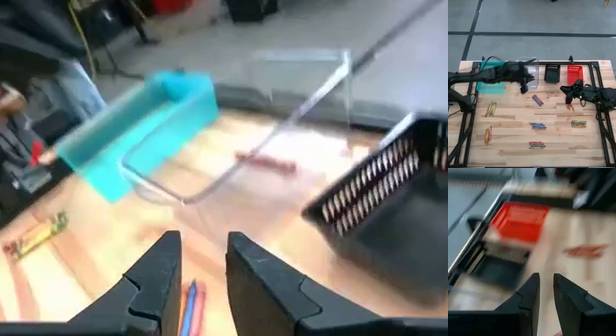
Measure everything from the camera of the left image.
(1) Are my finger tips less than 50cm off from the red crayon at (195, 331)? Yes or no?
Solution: Yes.
